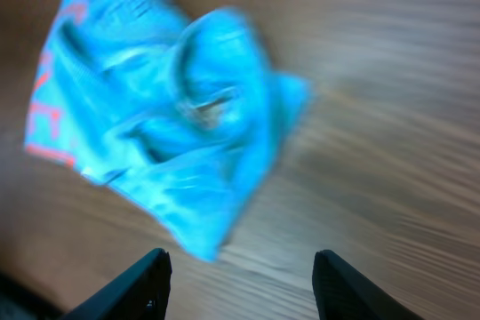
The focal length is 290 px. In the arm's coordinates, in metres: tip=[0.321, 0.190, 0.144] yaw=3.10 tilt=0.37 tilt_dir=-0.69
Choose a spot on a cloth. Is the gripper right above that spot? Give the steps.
Cloth: pixel (165, 111)
Going straight down, the gripper lands at: (297, 164)
Gap right in the image: about -0.109 m
Gap up in the image: about 0.042 m
Image right, in the arm's axes = (cos(yaw), sin(yaw)) = (cos(3.10), sin(3.10)) = (-0.999, 0.042)
Image up, in the arm's axes = (-sin(yaw), cos(yaw)) = (-0.042, -0.999)
Move = gap right * image right + gap up * image up = -0.109 * (-0.999, 0.042) + 0.042 * (-0.042, -0.999) = (0.107, -0.047) m
New position = tip + move = (0.321, 0.190) + (0.107, -0.047) = (0.428, 0.143) m
Length of the move = sqrt(0.107^2 + (-0.047)^2) = 0.117 m
Lined up (within 0.02 m)? 0.117 >= 0.02, so no
